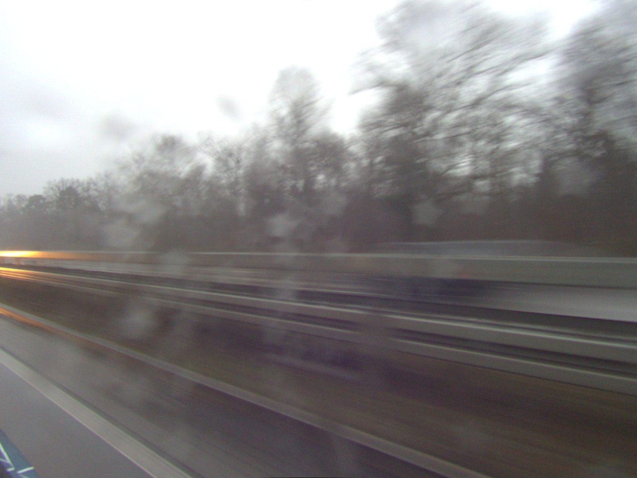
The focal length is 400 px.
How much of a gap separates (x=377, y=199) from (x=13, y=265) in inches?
1125

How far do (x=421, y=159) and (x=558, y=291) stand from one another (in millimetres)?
30364

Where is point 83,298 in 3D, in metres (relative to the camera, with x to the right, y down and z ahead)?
(-6.13, 1.51, 10.22)

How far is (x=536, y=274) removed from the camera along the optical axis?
118 inches

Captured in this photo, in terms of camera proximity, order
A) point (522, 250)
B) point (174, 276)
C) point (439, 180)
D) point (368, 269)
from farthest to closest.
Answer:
point (439, 180)
point (174, 276)
point (368, 269)
point (522, 250)

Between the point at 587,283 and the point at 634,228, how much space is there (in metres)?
25.8

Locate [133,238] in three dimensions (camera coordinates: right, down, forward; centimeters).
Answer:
(-2984, -18, 6321)

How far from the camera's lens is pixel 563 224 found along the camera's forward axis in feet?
82.9

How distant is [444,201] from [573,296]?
30284 mm

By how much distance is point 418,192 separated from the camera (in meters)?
36.1

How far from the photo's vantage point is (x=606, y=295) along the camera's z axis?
2780 mm

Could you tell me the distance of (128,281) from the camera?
7760mm

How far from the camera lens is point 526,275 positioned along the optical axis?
3.06 m

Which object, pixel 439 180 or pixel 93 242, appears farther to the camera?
pixel 93 242

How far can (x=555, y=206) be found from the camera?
25.5 meters

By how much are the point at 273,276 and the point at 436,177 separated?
3074cm

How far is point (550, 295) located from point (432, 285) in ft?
2.87

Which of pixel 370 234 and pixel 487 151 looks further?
pixel 487 151

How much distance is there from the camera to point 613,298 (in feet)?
9.22

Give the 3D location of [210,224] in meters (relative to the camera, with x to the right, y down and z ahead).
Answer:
(-14.19, -1.79, 51.63)

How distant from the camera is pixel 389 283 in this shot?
146 inches

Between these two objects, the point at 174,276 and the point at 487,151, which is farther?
the point at 487,151

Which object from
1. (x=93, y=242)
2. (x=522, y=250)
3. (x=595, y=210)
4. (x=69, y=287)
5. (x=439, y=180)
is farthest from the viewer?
(x=93, y=242)
